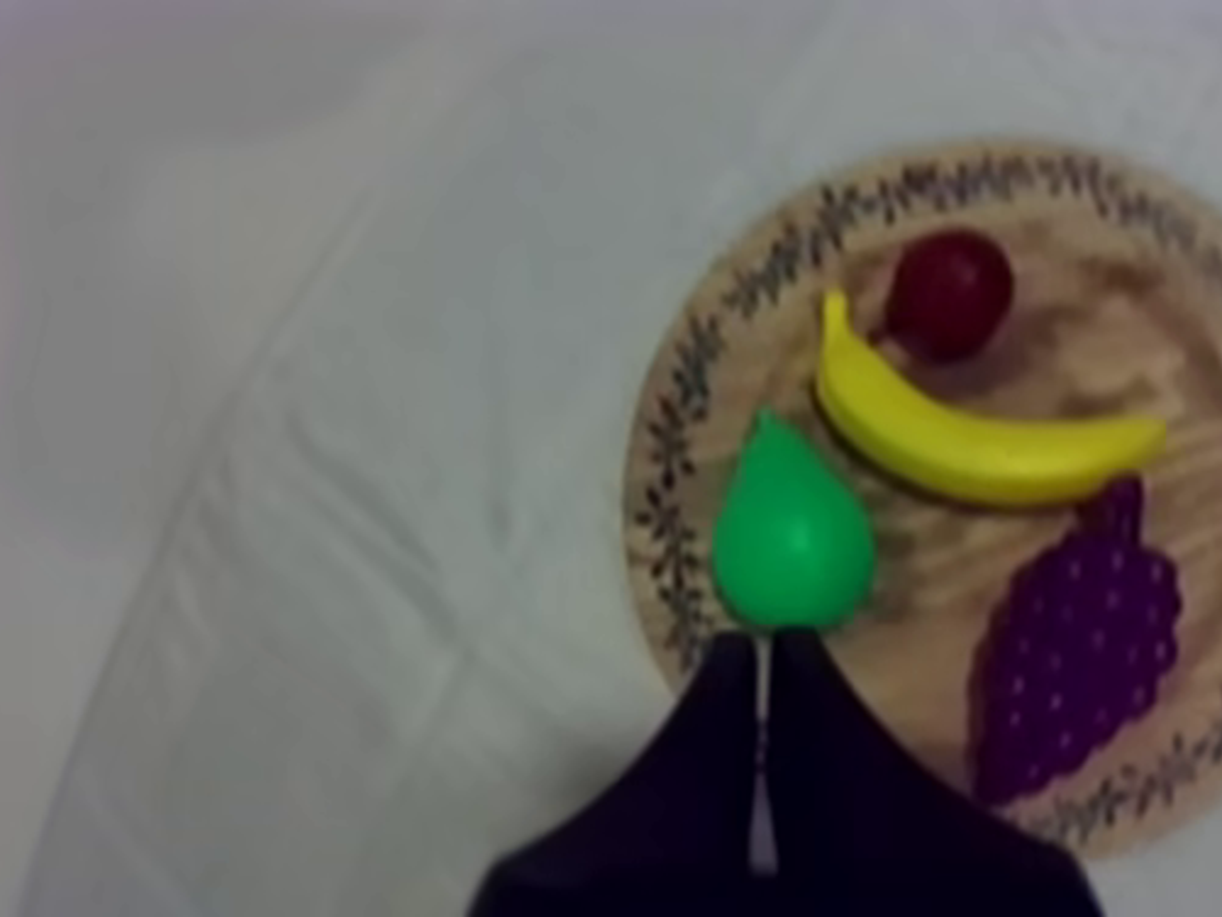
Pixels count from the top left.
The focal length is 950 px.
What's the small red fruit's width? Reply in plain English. About 4.8 cm across.
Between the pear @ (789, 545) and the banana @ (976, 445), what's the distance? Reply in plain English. I get 8.4 cm.
